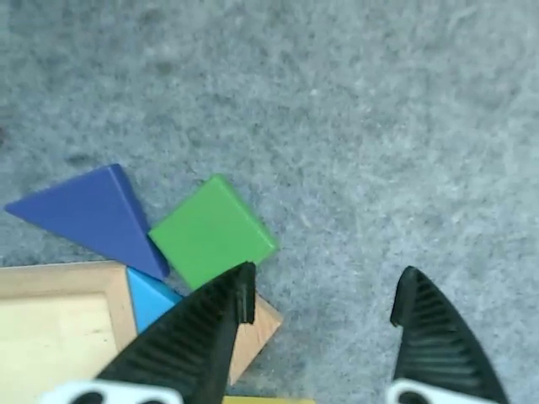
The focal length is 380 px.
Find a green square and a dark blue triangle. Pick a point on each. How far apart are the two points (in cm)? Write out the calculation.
Green square: pixel (210, 231), depth ≈ 13.7 cm
Dark blue triangle: pixel (88, 214), depth ≈ 14.0 cm
Offset across the image ≈ 4.6 cm
Depth offset = 14.0 − 13.7 = 0.3 cm
Straight-line distance = √(offset across the image² + depth offset²) = √(4.6² + 0.3²) = 4.6 cm
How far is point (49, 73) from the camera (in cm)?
14.0
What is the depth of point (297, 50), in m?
0.133
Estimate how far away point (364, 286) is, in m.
0.149
